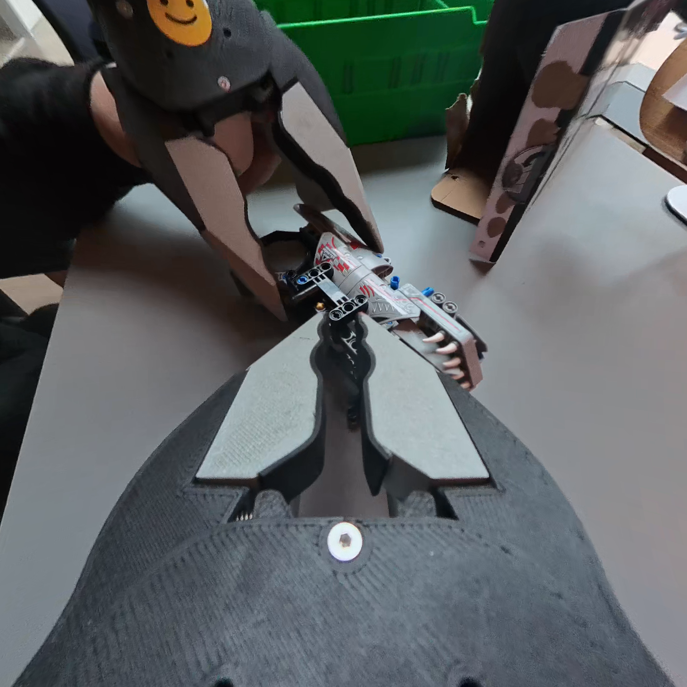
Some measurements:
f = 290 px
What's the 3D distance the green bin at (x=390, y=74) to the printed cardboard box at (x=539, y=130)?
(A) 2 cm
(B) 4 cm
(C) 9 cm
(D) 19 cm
(D) 19 cm
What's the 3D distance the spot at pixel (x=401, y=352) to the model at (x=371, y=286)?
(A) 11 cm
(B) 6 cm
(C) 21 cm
(B) 6 cm
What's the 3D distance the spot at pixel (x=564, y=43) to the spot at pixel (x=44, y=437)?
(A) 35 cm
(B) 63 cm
(A) 35 cm
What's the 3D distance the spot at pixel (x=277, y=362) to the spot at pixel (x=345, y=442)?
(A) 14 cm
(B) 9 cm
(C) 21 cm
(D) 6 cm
(B) 9 cm
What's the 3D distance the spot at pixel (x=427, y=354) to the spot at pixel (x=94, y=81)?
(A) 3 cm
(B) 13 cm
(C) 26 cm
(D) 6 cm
(C) 26 cm
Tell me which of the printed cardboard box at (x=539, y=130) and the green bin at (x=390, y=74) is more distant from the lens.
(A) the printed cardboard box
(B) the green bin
(B) the green bin
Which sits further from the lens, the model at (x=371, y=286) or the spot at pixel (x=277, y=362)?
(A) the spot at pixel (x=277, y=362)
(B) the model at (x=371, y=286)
(B) the model at (x=371, y=286)
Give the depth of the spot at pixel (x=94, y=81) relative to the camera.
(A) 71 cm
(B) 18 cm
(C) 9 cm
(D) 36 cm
(B) 18 cm
